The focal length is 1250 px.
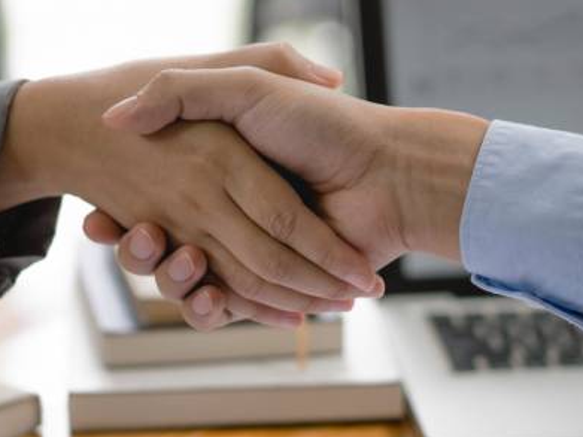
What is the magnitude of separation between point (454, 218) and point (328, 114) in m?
0.13

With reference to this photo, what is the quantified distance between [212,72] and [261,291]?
0.18 meters

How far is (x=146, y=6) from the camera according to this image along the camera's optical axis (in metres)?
3.03

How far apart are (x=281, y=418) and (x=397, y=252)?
168 millimetres

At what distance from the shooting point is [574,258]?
2.67 feet

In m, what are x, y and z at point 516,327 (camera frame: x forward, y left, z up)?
(1.13, -0.21, -0.10)

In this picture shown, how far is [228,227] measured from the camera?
102cm

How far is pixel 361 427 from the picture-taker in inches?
40.2

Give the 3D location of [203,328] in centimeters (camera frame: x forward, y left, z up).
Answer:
(103, 7, -9)

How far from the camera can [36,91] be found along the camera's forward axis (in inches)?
39.5

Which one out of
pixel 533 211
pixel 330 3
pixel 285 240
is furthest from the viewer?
pixel 330 3

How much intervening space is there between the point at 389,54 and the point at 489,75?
10 centimetres

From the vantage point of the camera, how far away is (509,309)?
1.18 metres

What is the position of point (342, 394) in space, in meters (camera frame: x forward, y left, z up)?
(1.02, -0.04, -0.14)

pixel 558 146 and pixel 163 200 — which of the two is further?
pixel 163 200

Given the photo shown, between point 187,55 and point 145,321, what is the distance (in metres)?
0.23

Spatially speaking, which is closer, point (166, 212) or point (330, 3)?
point (166, 212)

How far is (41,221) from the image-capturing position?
105 cm

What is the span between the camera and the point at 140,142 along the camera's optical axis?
1027mm

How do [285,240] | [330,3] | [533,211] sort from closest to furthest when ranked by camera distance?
[533,211], [285,240], [330,3]

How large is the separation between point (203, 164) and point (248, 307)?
12 cm

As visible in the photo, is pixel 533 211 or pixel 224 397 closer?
pixel 533 211

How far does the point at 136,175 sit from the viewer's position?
41.0 inches
